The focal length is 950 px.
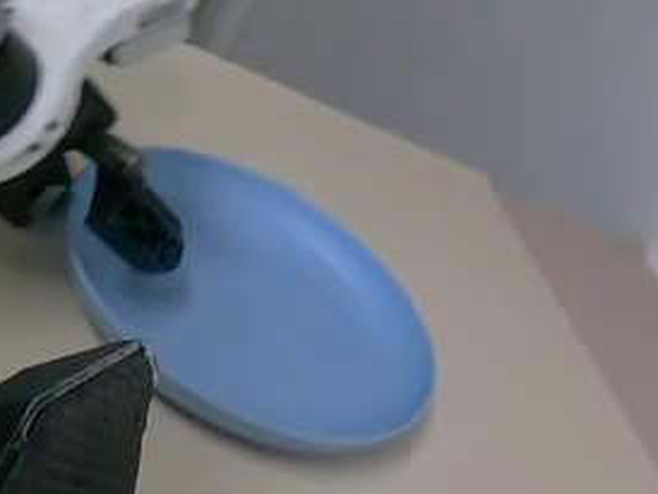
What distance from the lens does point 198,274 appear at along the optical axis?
1.479 ft

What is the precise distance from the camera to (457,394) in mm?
507

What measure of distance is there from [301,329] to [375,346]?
1.70 inches

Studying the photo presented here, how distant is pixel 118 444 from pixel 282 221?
439 millimetres

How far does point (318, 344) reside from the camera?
463 mm

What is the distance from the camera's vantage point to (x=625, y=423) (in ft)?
1.920

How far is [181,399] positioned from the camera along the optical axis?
37.1cm

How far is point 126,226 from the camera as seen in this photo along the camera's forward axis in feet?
1.331

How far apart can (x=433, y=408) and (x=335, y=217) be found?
162 mm

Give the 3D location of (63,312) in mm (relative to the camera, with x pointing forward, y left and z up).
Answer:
(381, 103, -26)

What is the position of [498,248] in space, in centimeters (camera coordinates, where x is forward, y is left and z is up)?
(70.6, -12.8, -0.1)

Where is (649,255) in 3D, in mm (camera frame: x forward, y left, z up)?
(845, -293, -8)

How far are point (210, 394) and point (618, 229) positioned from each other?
60.1 cm

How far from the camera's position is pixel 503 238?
2.384ft

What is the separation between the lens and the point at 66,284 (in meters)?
0.394

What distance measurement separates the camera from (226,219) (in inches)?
19.90
